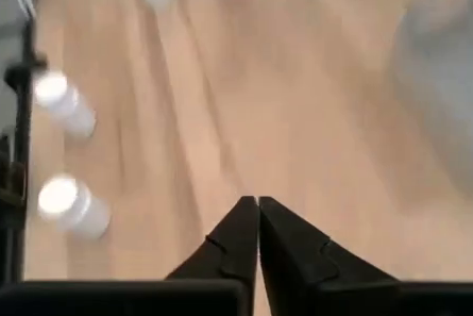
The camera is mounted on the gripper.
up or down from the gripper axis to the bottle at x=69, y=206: down
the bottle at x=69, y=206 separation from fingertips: 0.236 metres
